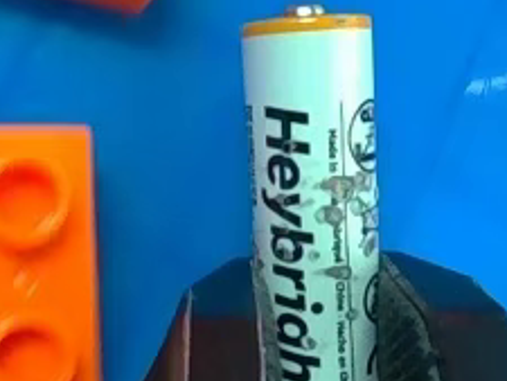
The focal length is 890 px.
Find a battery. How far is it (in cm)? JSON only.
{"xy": [307, 59], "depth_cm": 9.3}
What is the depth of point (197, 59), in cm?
11.8
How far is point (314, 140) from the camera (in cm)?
9.4
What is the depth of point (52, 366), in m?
0.10
